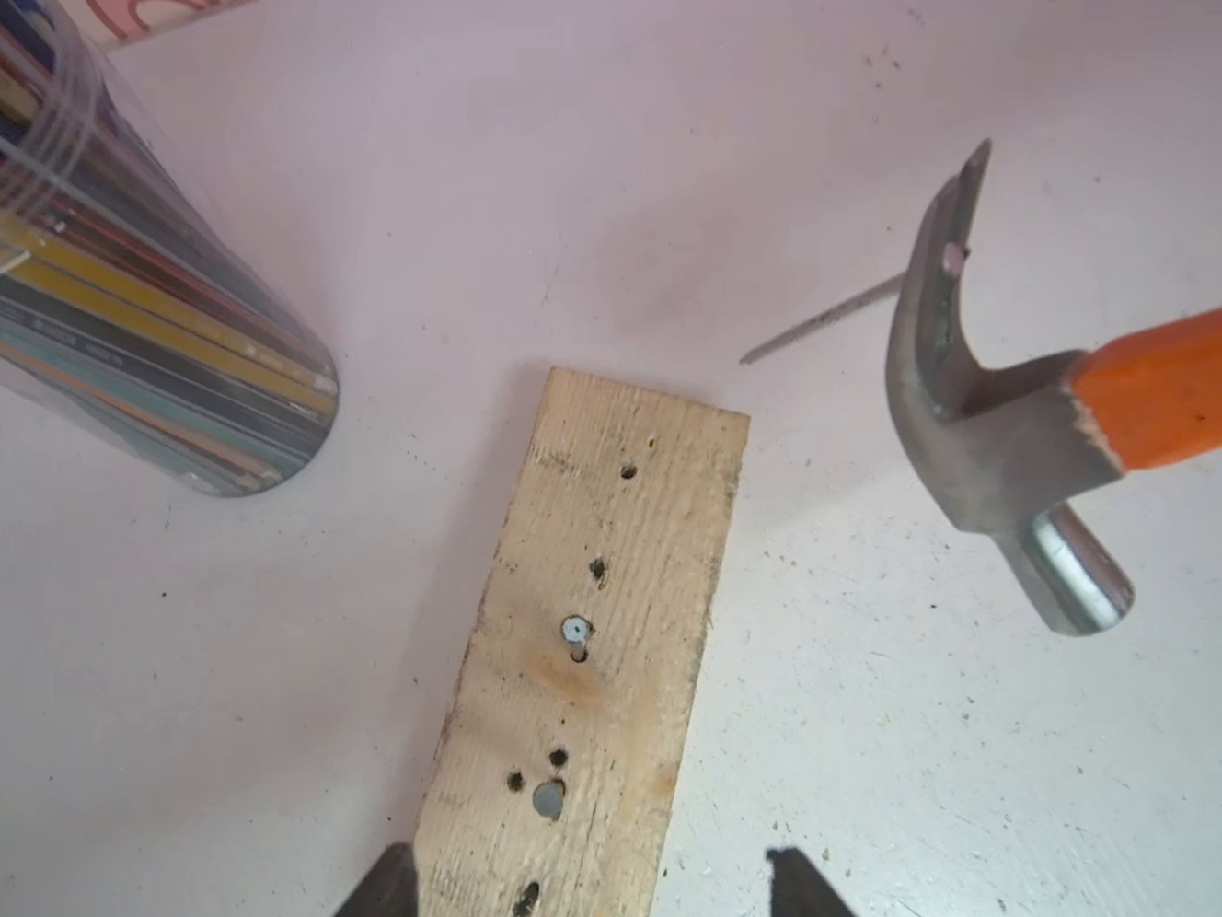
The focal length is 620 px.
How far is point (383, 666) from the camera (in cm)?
25.0
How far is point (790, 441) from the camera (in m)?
0.27
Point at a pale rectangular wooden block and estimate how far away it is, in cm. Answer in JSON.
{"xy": [635, 456], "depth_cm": 22.9}
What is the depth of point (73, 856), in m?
0.23
